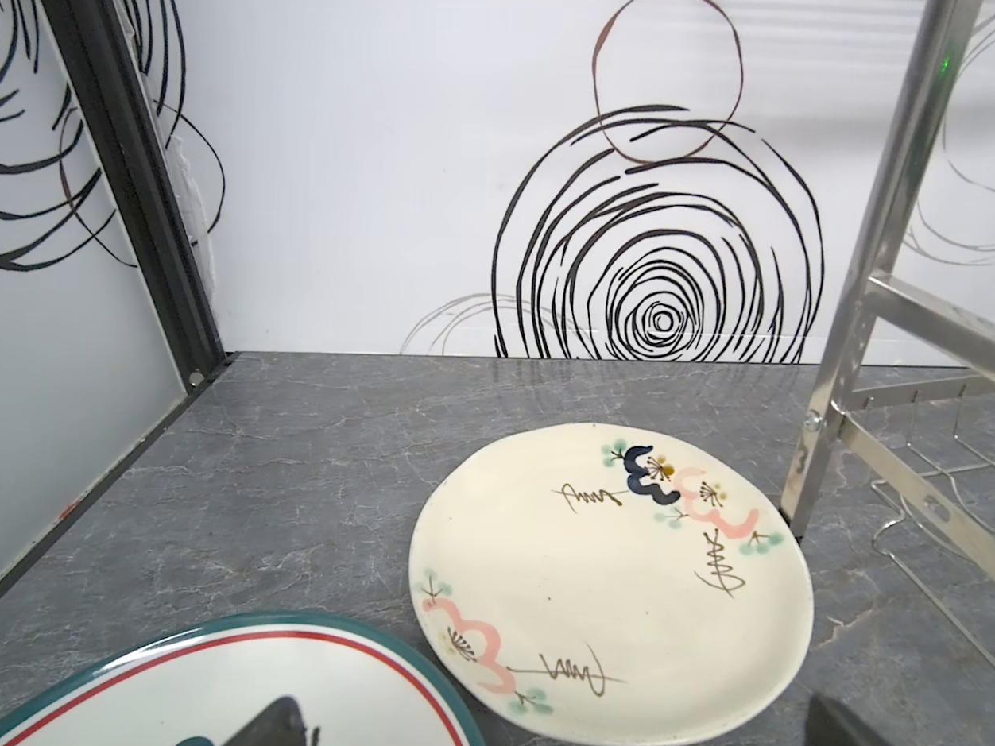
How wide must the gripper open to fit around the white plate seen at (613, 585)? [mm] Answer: Close to 191 mm.
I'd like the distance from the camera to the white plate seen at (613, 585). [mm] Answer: It's roughly 274 mm from the lens.
